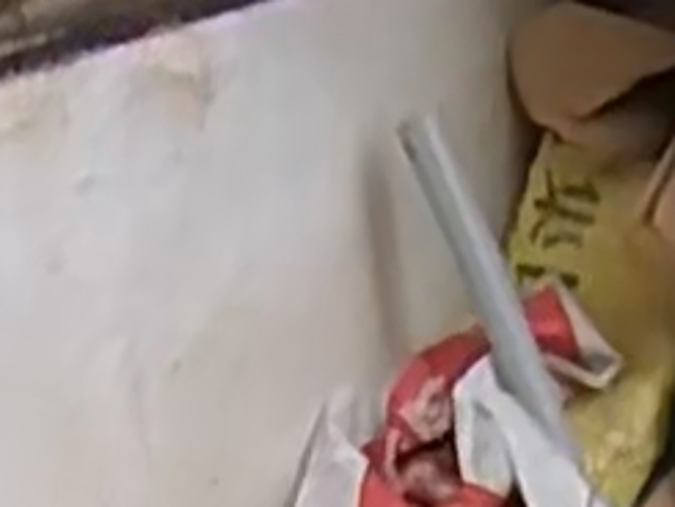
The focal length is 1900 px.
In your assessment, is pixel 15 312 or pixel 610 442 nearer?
pixel 15 312

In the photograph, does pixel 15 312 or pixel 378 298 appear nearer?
pixel 15 312

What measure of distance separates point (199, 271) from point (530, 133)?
13.16 inches

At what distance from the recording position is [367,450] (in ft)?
4.368

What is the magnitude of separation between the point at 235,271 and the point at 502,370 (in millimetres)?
190

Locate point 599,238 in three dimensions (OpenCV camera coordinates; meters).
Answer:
(0.195, -0.011, 1.414)

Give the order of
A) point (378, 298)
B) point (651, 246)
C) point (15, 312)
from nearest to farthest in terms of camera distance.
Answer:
point (15, 312), point (651, 246), point (378, 298)

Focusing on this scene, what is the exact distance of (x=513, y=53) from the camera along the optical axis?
1427 mm

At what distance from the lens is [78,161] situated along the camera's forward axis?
110.6cm

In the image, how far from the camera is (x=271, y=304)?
4.242 feet

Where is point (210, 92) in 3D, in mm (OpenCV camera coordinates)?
(-80, -102, 1200)

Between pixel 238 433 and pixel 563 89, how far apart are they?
34.5 cm

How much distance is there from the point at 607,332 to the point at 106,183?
41.7 centimetres

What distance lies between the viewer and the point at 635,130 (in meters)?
1.370

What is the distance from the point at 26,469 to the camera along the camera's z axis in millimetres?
1135

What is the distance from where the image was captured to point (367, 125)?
1331 millimetres

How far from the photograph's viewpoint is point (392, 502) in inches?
51.04

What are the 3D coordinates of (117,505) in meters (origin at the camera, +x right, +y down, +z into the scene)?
(-0.140, 0.160, 1.208)

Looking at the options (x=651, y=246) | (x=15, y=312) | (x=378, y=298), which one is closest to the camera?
(x=15, y=312)

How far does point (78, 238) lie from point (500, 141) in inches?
16.61

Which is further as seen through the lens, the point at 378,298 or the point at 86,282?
the point at 378,298

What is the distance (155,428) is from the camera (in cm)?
122.6

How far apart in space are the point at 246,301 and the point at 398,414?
142 millimetres
